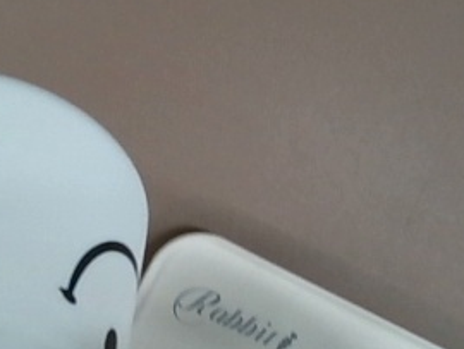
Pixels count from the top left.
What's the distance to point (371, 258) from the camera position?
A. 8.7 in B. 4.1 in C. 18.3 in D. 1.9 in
C
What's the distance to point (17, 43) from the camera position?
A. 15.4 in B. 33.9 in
A
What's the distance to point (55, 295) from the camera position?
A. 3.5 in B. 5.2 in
B
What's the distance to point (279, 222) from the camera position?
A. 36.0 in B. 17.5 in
B
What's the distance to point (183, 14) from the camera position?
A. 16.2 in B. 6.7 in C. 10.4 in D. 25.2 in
A
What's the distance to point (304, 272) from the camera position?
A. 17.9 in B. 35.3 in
A
